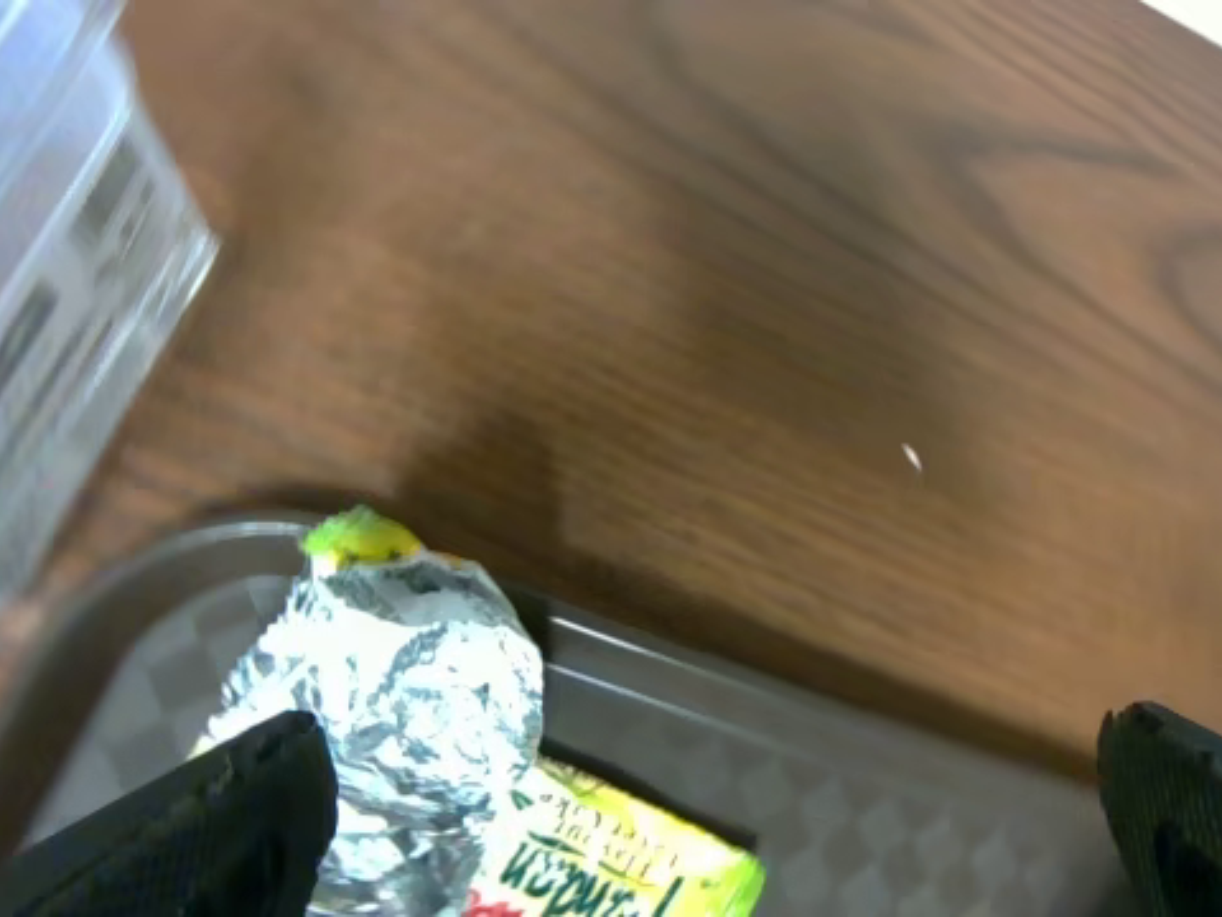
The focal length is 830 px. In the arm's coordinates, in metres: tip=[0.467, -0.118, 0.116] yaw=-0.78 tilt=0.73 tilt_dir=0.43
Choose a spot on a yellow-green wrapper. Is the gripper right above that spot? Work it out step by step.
Yellow-green wrapper: pixel (594, 854)
Going straight down, the gripper lands at: (563, 690)
Error right in the picture ≈ 0.008 m
Error up in the picture ≈ -0.038 m
Picture right, in the arm's axes = (cos(yaw), sin(yaw)) = (cos(-0.78), sin(-0.78)) = (0.711, -0.703)
Picture up, in the arm's axes = (-sin(yaw), cos(yaw)) = (0.703, 0.711)
Move = error right * picture right + error up * picture up = 0.008 * (0.711, -0.703) + (-0.038) * (0.703, 0.711) = (-0.021, -0.033) m
New position = tip + move = (0.467, -0.118) + (-0.021, -0.033) = (0.446, -0.151) m
Distance to move = sqrt((-0.021)^2 + (-0.033)^2) = 0.039 m
Lined up (within 0.02 m)? 0.039 >= 0.02, so no
